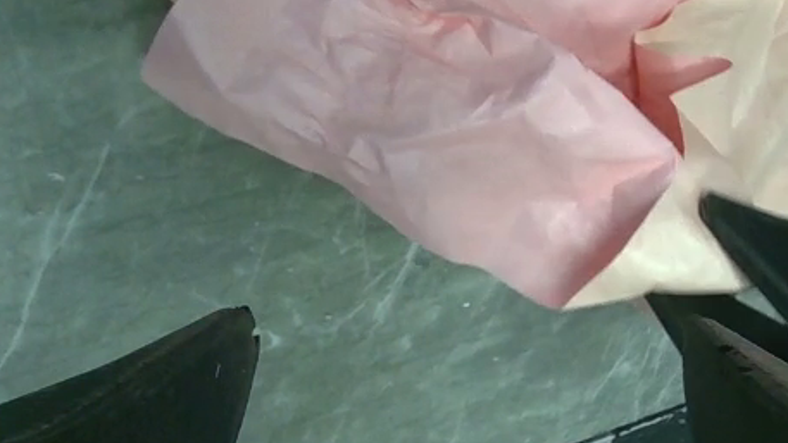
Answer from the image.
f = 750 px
Do I correct left or right to get aligned with the crinkled pink paper near (419, 0)?
[A] right
[B] left
[B]
Compute the depth of the crinkled pink paper near (419, 0) in camera coordinates.
[A] 11.5 centimeters
[B] 53.9 centimeters
[C] 24.9 centimeters
[C]
